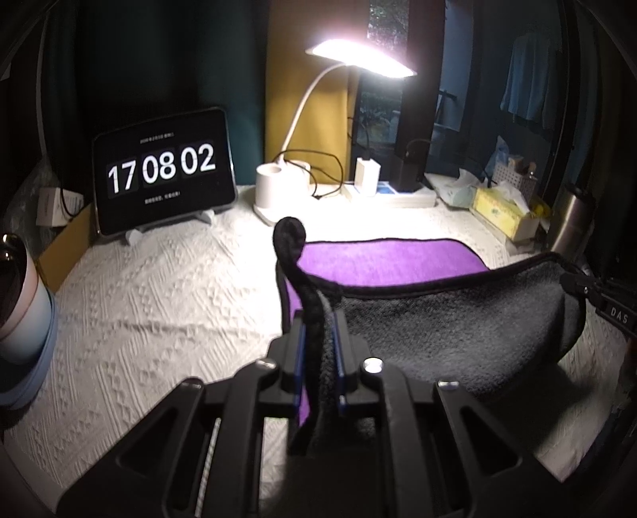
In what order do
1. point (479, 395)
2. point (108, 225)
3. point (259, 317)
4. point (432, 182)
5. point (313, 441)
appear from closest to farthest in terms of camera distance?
point (313, 441) → point (479, 395) → point (259, 317) → point (108, 225) → point (432, 182)

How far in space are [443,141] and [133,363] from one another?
250.0 cm

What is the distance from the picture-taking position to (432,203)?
45.9cm

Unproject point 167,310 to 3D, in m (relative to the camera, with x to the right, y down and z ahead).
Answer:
(-0.160, 0.057, 0.222)

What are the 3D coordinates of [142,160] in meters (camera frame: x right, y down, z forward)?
(-0.282, -0.157, 0.299)

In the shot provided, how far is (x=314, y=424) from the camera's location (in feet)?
0.280

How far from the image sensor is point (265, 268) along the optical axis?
28.8 centimetres

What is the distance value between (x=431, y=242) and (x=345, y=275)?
0.544 ft

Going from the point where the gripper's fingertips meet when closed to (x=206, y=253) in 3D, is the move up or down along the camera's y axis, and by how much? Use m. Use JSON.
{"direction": "up", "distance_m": 0.040}

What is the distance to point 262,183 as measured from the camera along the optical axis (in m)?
0.361

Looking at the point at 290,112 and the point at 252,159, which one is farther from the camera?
the point at 252,159

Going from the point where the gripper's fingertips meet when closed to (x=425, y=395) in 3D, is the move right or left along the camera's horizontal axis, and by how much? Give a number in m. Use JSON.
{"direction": "right", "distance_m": 0.037}

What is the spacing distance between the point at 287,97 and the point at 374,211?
25.0 centimetres

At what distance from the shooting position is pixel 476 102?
1.526 meters

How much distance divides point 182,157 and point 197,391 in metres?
0.384

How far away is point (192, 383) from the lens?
0.214 ft

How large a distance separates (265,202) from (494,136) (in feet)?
7.254

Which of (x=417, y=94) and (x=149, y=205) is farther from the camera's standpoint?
(x=417, y=94)

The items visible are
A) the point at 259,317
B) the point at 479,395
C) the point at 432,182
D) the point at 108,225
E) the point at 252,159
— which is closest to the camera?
the point at 479,395

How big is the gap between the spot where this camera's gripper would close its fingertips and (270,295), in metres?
0.133

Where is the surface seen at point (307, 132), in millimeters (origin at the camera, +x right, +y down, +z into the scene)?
(-15, -215, 383)

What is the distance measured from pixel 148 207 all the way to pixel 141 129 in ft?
0.457

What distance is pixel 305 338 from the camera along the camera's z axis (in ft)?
0.344

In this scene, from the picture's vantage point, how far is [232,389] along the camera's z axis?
0.065 meters

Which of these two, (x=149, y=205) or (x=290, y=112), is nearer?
(x=149, y=205)

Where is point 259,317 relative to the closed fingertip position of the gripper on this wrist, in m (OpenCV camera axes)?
(-0.056, 0.024, 0.101)

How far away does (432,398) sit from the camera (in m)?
0.065
